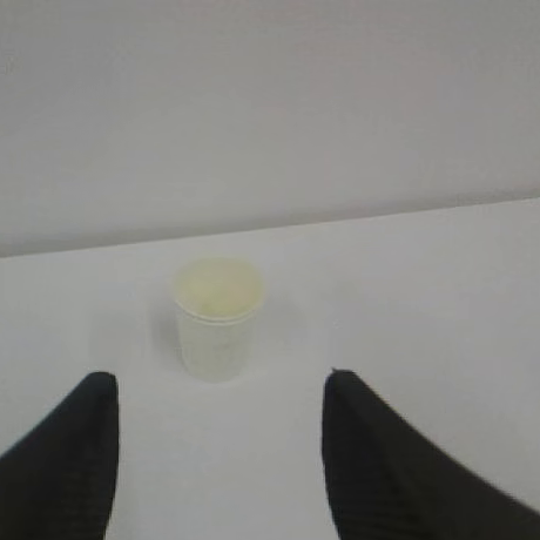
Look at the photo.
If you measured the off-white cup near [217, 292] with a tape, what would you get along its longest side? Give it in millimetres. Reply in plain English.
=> The span of the off-white cup near [217, 292] along its longest direction is 100 millimetres.
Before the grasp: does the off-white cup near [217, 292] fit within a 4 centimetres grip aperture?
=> no
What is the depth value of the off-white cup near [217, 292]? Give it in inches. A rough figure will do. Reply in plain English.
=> The camera sees the off-white cup near [217, 292] at a depth of 19 inches.
